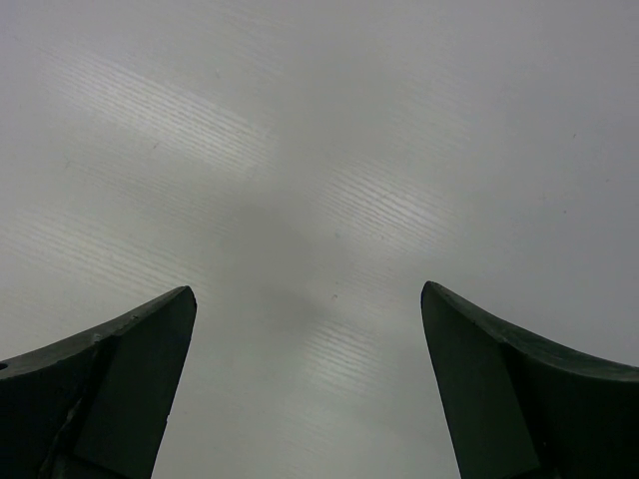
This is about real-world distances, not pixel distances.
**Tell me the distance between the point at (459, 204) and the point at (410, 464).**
~199 millimeters.

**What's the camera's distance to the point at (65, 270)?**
~280 millimeters.

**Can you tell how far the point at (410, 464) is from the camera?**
~297 millimeters.

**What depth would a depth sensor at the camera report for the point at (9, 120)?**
~272 millimeters.

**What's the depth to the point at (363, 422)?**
~293 millimeters.

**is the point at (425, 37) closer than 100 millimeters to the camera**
No.

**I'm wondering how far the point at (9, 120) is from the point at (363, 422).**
~333 millimeters.

